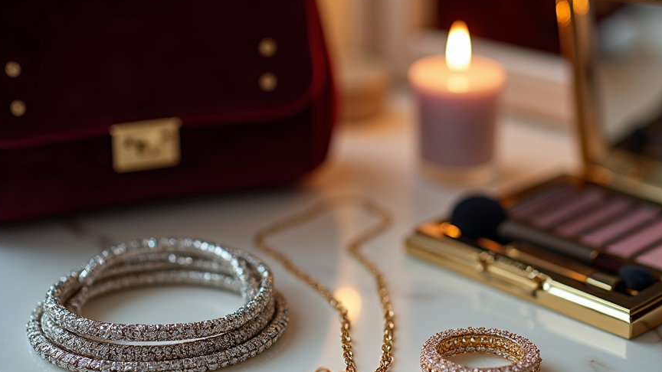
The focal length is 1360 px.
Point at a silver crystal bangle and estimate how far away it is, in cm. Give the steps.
Location: (164, 339)
Opposite edges: (27, 327), (283, 299)
Apparent size = sqrt((283 - 27)**2 + (327 - 299)**2) = 258 px
Physical size ~ 8.1 cm
Distance from the camera = focal length * physical size / apparent size = 1360 * 8.1 / 258 = 42.7 cm
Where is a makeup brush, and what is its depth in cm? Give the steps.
Location: (512, 230)
Opposite edges: (454, 208), (655, 281)
Apparent size = sqrt((655 - 454)**2 + (281 - 208)**2) = 214 px
Physical size ~ 7.6 cm
Distance from the camera = focal length * physical size / apparent size = 1360 * 7.6 / 214 = 48.3 cm
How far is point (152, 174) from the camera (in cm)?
51.1
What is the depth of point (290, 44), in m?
0.517
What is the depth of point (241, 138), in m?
0.518
